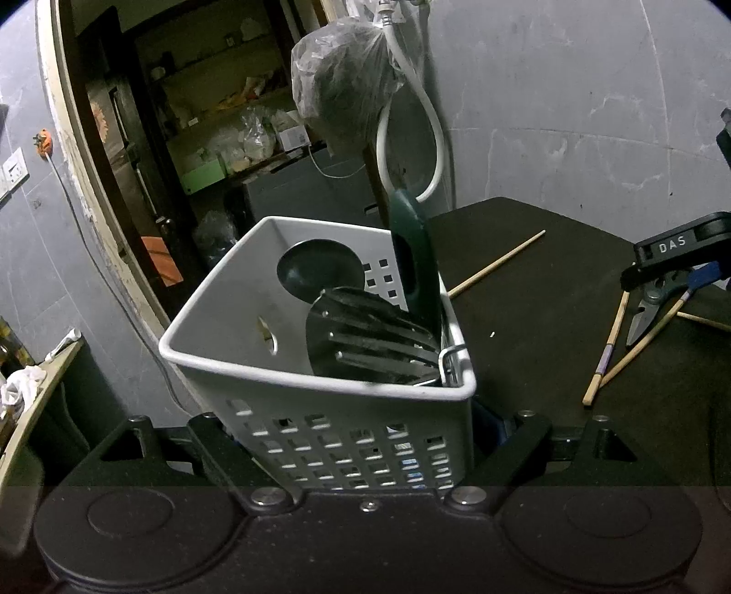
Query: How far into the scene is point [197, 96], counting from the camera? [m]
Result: Depth: 1.50 meters.
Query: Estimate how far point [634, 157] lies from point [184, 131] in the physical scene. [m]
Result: Roughly 2.09 meters.
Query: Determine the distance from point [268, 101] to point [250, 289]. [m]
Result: Around 2.02 meters.
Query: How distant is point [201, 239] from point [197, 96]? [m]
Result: Somewhere around 0.88 meters.
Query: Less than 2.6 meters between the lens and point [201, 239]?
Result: yes
